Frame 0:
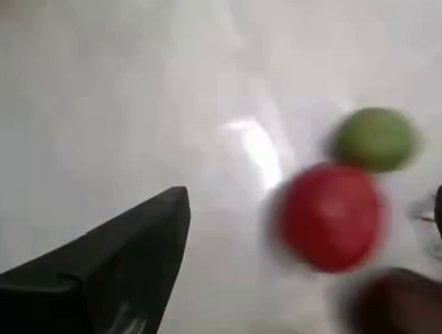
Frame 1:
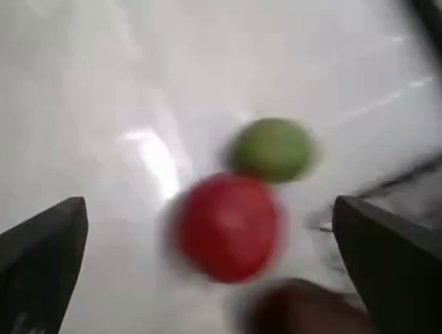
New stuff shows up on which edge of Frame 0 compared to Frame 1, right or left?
left
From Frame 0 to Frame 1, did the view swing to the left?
no
